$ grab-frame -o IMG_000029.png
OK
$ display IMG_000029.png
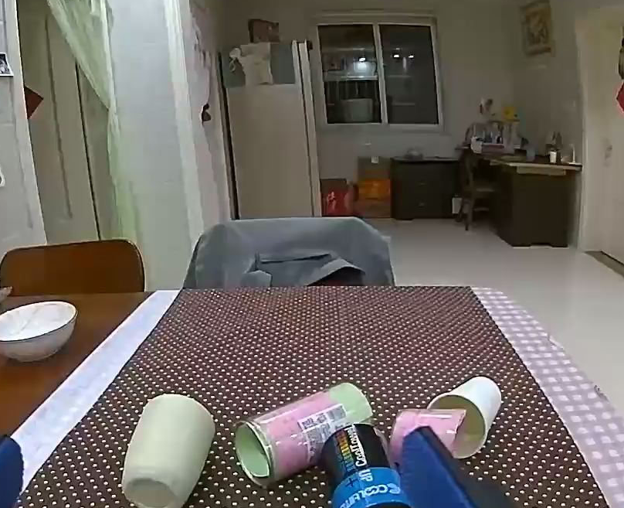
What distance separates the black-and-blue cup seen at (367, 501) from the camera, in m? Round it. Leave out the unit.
0.3
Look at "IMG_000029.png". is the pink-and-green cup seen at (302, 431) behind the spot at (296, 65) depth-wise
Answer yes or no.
no
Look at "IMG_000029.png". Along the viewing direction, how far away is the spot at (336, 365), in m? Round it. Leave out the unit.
0.7
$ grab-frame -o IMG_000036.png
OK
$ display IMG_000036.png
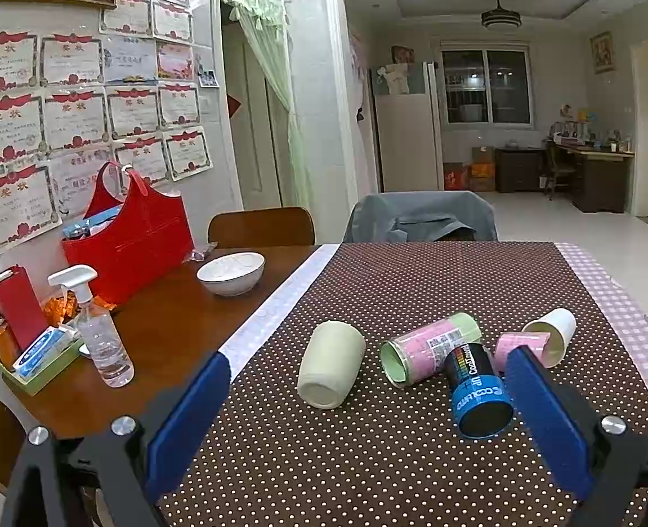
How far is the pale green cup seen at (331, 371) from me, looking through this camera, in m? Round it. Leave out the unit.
0.4
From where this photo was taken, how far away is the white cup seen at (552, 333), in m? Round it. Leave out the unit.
0.4
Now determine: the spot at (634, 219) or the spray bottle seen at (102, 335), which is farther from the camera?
spot at (634, 219)
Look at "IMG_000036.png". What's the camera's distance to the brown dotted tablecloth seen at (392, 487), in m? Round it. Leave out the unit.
0.3
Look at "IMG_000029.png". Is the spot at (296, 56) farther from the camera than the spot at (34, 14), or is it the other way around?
spot at (296, 56)
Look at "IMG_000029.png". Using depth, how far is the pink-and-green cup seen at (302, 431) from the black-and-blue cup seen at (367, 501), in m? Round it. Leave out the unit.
0.1
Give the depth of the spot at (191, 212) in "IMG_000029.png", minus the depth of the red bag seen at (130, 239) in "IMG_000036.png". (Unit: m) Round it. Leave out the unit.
1.7
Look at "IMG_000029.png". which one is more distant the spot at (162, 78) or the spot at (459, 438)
spot at (162, 78)
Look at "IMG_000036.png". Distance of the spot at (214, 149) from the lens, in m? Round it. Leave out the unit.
1.5
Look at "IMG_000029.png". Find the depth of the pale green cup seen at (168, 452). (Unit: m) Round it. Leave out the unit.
0.4
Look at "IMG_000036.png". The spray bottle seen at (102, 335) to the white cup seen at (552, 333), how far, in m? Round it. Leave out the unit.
0.7
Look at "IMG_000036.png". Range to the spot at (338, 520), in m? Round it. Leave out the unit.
0.3
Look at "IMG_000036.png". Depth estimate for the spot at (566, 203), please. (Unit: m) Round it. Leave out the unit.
3.6
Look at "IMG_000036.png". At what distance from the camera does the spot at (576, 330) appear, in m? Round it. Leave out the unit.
0.5
